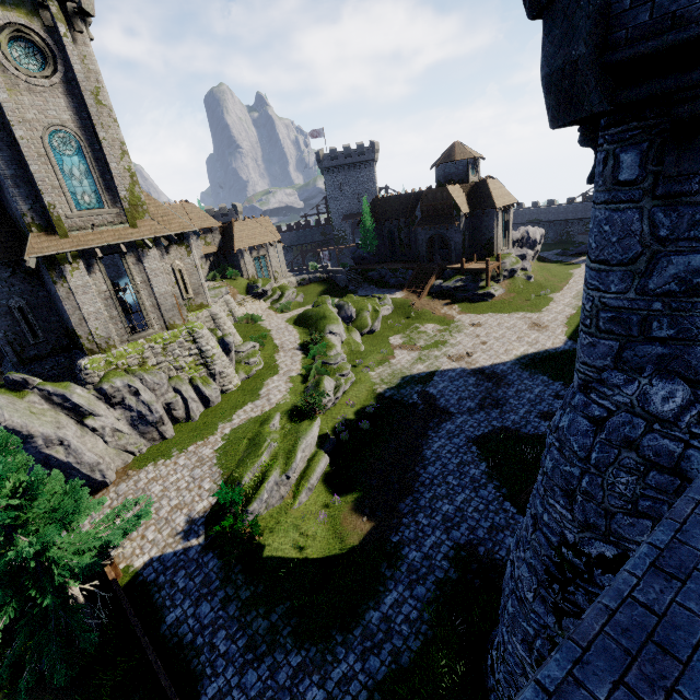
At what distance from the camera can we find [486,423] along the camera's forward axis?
21.1 meters

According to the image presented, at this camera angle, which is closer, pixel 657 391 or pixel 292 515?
pixel 657 391

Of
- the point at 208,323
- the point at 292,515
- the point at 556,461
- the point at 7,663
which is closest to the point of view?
the point at 556,461

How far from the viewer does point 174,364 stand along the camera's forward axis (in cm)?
2245

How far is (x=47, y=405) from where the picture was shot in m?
17.6

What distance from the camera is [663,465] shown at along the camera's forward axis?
514cm

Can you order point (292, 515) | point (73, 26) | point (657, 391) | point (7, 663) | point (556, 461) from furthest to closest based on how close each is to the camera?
point (73, 26)
point (292, 515)
point (7, 663)
point (556, 461)
point (657, 391)

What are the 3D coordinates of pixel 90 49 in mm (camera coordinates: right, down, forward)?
(-13267, -15333, 17875)

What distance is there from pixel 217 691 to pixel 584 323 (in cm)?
1462

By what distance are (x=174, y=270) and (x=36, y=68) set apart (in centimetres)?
1162

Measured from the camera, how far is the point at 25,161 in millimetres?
16469

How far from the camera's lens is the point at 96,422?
18375 mm

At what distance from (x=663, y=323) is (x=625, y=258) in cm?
103

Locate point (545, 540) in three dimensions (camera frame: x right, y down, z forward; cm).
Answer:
(383, 374, 686)

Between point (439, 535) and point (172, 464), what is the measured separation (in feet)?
45.1

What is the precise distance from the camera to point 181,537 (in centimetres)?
1478

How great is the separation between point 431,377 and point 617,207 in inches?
877

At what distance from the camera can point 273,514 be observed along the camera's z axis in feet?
51.1

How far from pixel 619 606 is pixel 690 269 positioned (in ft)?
13.8

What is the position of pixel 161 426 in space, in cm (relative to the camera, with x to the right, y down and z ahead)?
(-1071, 431, 1986)

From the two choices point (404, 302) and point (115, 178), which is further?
point (404, 302)

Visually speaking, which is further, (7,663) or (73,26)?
(73,26)

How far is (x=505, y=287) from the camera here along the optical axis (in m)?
41.7
